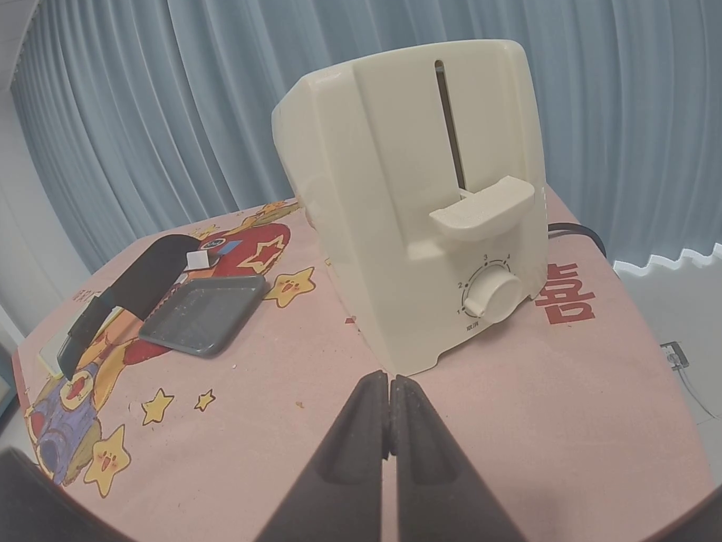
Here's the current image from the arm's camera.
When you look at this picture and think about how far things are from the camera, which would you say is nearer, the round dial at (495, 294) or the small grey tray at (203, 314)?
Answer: the round dial
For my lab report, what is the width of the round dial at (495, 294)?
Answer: 3.0 cm
